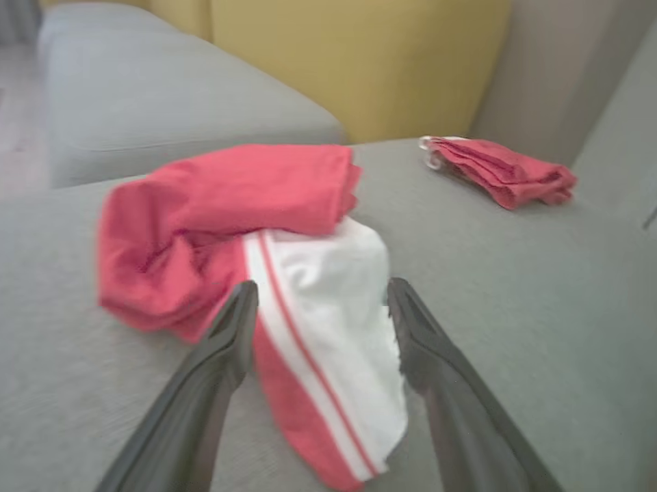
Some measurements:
Q: Work out how much farther the surface at 134,112 lies from the camera than the surface at 121,197 does. In cm, please. Roughly is fine.
A: 38 cm
Q: distance from camera to the surface at 217,25? In cm, please. Roughly is fine.
A: 135 cm
Q: So how much further back is the surface at 551,236 than the surface at 400,449, then? In cm, please. Roughly is fine.
A: 21 cm
Q: how far is the surface at 121,197 from the surface at 66,305 in real life
In cm, please. Roughly is fine.
A: 9 cm
Q: In the actual world, the surface at 217,25 is how far from the surface at 551,236? In cm, please. Roughly is fine.
A: 149 cm
Q: How long would a straight line from the surface at 400,449 to the surface at 356,465 be? In cm, please. Roughly is fine.
A: 4 cm
Q: In this image, which is closer: the surface at 356,465 or the surface at 66,305?
A: The surface at 356,465
